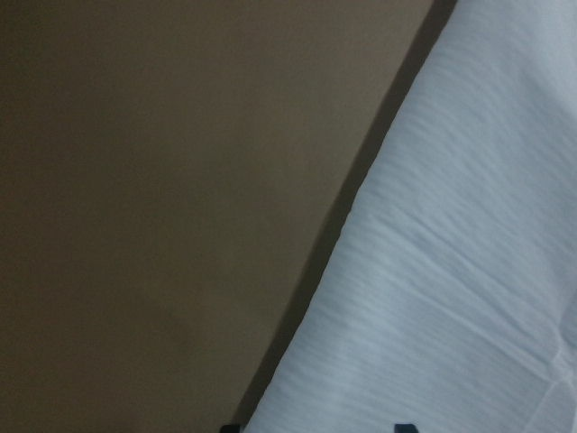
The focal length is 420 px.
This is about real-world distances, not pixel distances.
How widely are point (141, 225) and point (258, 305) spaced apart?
6.2cm

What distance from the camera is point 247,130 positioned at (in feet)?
0.614

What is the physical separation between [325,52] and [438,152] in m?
0.079

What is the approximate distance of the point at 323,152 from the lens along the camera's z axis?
20.0cm

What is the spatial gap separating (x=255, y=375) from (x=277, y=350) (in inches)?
0.58

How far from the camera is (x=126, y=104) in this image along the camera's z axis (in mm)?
170

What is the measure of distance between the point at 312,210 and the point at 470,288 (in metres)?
0.103

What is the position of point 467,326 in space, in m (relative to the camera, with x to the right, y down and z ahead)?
(0.098, 0.059, 0.230)

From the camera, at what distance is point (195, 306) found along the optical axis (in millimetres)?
181

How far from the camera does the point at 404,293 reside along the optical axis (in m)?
0.215

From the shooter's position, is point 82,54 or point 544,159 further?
point 544,159

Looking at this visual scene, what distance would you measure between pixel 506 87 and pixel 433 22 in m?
0.059

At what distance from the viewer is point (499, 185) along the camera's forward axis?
237mm

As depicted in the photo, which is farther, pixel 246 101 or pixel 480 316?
pixel 480 316

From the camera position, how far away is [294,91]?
195mm

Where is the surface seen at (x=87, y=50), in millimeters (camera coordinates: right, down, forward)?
(-80, -66, 165)

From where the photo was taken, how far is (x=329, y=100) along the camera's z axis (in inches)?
7.91

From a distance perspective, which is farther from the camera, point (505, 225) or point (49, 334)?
point (505, 225)

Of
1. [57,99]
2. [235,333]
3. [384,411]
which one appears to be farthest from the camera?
[384,411]

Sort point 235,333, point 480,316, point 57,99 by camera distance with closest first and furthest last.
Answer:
point 57,99 < point 235,333 < point 480,316

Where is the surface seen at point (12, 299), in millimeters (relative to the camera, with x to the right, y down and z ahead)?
(-104, 30, 157)

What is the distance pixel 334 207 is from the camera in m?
0.203

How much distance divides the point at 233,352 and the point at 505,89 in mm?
205
